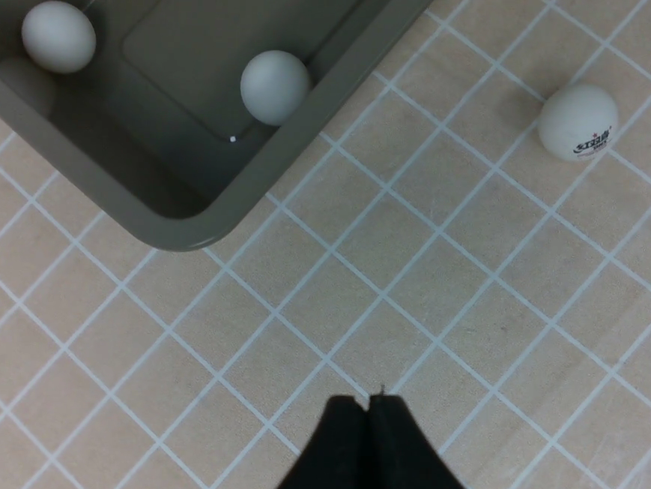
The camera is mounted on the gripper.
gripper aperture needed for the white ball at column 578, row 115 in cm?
3.8
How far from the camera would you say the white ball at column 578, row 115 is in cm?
34.3
